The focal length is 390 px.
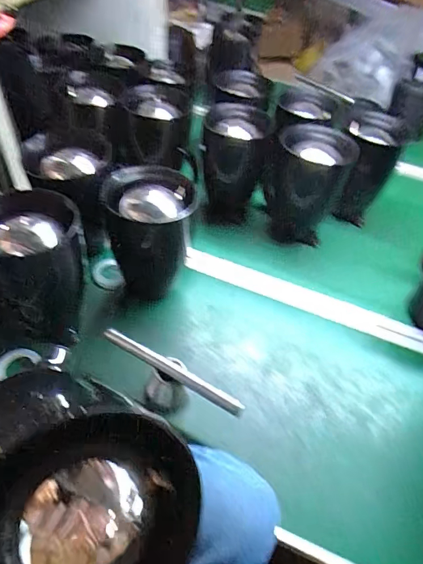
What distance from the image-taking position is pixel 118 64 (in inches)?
34.20

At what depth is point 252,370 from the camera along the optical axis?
1.894 ft

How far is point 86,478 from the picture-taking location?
0.732 feet

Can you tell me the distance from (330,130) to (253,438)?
577 millimetres

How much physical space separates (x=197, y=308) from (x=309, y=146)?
362 millimetres

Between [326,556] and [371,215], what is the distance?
0.649 m

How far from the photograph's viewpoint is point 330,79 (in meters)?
1.798

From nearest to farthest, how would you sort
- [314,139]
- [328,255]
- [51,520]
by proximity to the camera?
[51,520] < [314,139] < [328,255]

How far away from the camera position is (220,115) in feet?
2.501

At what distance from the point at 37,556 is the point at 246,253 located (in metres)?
0.773

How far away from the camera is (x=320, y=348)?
619 millimetres

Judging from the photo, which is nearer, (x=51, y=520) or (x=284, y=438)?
(x=51, y=520)

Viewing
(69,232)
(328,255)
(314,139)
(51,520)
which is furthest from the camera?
(328,255)

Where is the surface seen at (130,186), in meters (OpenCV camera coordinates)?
(-0.117, -0.137, 0.561)

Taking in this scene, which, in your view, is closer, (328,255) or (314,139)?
(314,139)

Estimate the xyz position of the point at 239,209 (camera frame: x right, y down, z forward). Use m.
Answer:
(0.060, -0.158, 0.848)

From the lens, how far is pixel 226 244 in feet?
2.998

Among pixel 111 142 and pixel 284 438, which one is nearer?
pixel 284 438

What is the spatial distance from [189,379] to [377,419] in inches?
10.83

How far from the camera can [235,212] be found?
2.804 feet

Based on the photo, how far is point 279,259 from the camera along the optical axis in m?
0.924

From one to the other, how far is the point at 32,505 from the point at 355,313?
1.877ft

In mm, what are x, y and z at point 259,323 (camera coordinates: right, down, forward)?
(78, 68, 641)
